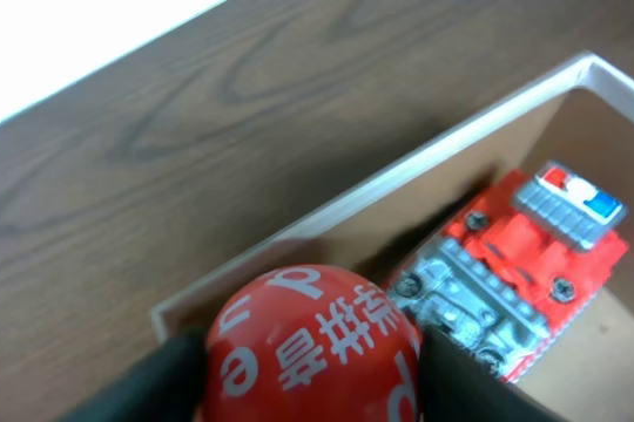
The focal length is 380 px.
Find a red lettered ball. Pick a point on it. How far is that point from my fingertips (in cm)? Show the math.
Where the fingertips would meet: pixel (300, 346), depth ≈ 9.5 cm
Red lettered ball: pixel (314, 338), depth ≈ 7.6 cm
Forward = object depth - fingertip depth = 7.6 - 9.5 = -1.9 cm
Right of the fingertips ≈ 0.3 cm
Down from the fingertips ≈ -0.9 cm
Straight-line distance = √(forward² + right² + down²) = √((-1.9)² + 0.3² + (-0.9)²) = 2.1 cm
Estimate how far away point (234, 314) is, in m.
0.086
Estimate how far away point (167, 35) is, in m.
0.336
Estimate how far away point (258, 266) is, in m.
0.134
